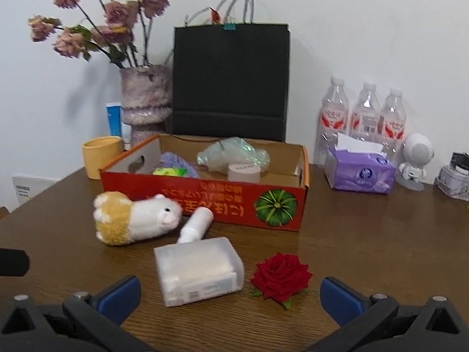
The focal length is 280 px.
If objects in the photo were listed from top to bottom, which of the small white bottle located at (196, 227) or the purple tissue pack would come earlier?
the purple tissue pack
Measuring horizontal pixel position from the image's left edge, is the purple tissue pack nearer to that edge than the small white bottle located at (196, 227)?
no
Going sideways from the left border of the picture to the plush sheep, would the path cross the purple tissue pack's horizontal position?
no
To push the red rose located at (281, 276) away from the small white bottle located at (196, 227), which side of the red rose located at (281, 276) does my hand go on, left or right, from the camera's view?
left
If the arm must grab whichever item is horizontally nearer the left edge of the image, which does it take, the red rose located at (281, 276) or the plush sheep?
the plush sheep
